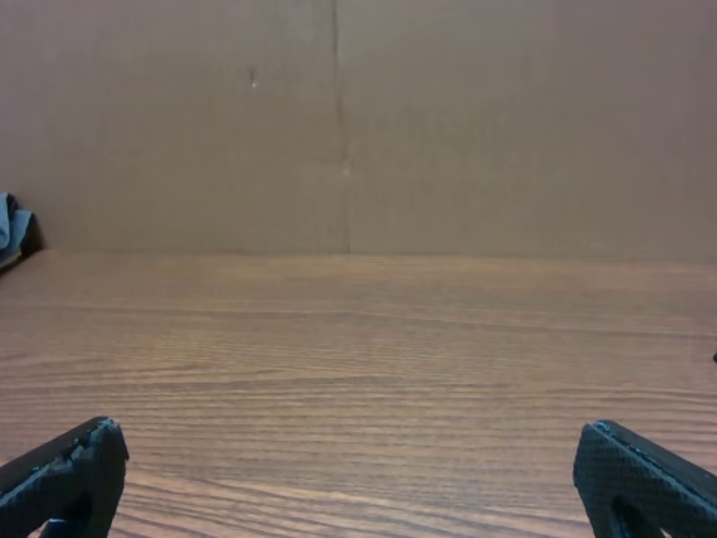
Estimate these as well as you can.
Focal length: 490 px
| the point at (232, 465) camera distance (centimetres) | 33 |
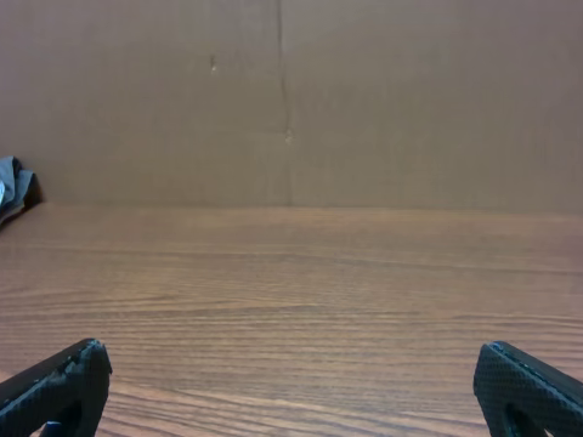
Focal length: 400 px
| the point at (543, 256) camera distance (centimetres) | 48 |
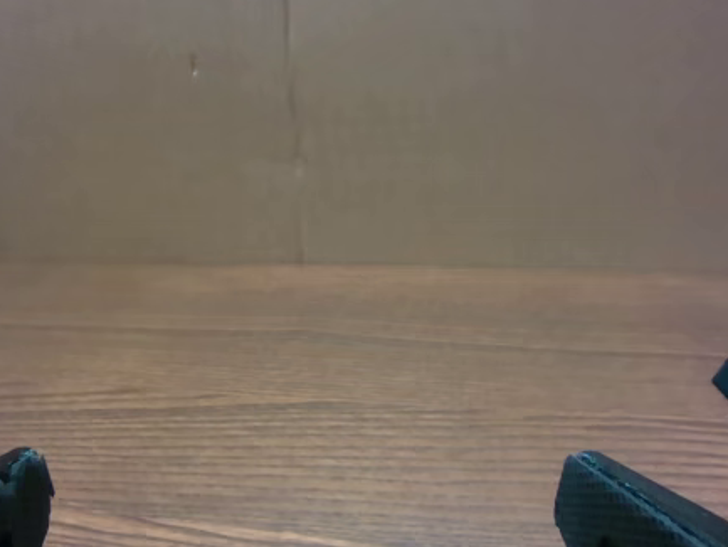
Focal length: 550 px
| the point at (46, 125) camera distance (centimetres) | 58 |
